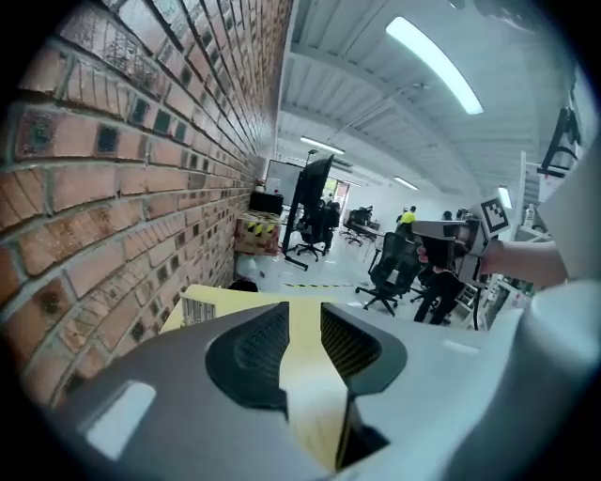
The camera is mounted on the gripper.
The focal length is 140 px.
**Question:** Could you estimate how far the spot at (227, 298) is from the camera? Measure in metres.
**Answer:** 0.45

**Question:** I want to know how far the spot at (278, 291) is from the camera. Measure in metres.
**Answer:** 1.62

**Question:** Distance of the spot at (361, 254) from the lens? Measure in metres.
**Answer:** 3.67

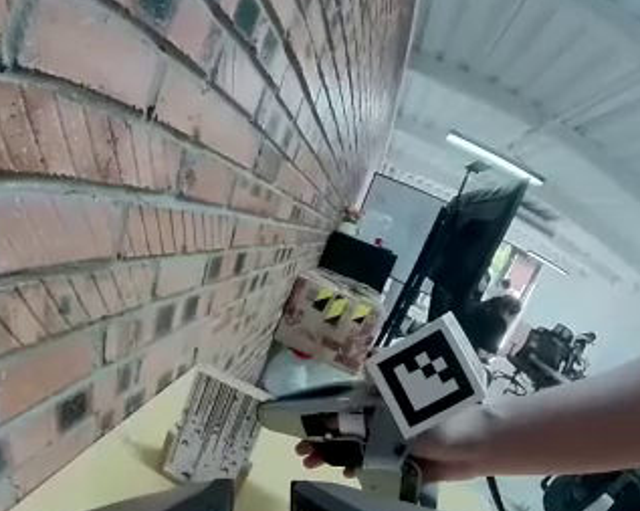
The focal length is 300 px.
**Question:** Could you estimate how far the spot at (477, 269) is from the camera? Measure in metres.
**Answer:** 1.57

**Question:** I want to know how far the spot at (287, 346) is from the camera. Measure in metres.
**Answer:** 1.31

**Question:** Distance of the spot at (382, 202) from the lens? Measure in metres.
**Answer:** 3.08

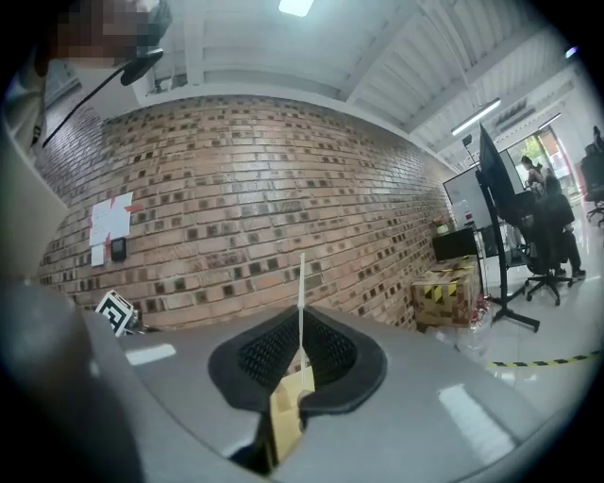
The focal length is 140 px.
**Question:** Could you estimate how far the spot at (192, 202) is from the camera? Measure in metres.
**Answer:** 0.52

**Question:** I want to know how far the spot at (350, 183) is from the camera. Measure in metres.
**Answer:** 0.87

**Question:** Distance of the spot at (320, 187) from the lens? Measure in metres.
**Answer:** 0.77

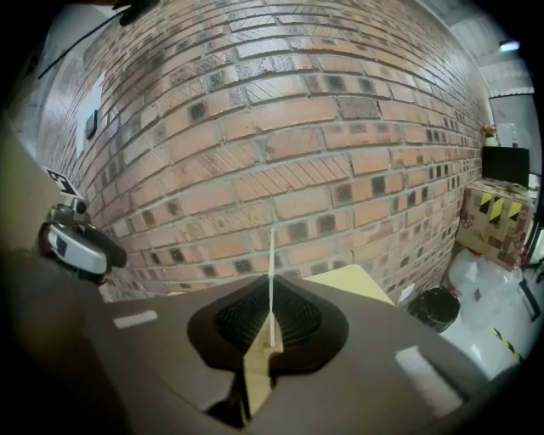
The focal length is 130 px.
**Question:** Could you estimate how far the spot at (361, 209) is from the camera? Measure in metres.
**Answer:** 0.27

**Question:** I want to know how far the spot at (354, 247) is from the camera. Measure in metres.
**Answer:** 0.30

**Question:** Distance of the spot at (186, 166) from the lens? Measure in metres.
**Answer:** 0.23

